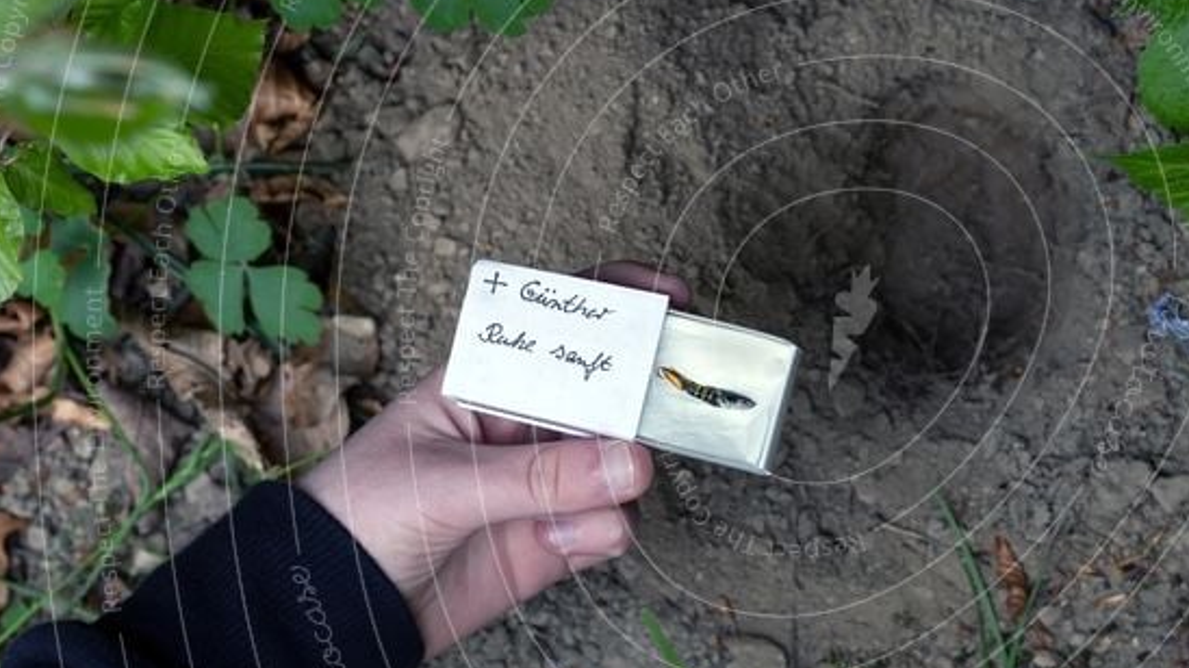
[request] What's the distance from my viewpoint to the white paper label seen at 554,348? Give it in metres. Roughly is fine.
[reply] 0.50 m
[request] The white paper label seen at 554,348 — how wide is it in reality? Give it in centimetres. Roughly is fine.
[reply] 6 cm
